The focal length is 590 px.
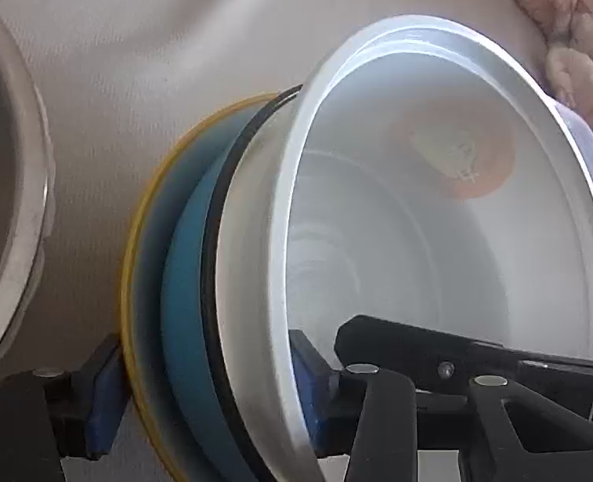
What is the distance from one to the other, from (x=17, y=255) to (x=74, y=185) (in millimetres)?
77

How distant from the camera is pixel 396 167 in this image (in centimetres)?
17.4

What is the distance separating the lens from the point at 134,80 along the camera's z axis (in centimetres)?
23.6

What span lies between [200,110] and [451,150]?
122mm

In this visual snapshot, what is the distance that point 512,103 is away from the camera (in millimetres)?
161

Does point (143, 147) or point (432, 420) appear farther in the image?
point (143, 147)

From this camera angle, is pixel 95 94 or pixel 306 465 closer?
pixel 306 465

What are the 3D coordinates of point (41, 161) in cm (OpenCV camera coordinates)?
(-6.8, -2.1, 14.6)

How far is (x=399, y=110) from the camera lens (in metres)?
0.16

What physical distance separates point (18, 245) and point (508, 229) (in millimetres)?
143

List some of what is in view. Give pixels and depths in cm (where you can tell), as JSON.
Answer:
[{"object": "blue plate", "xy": [187, 303]}, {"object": "white bowl", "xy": [437, 250], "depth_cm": 18.5}, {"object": "yellow plate", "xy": [136, 297]}]

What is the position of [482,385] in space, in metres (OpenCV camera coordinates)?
(0.032, 0.024, 0.094)

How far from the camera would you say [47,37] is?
0.22 metres

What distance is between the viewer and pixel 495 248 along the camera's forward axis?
18.0 centimetres

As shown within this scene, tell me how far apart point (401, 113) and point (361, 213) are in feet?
0.11

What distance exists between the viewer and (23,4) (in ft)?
0.72

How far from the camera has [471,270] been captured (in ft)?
0.60

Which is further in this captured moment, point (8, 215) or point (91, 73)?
point (91, 73)
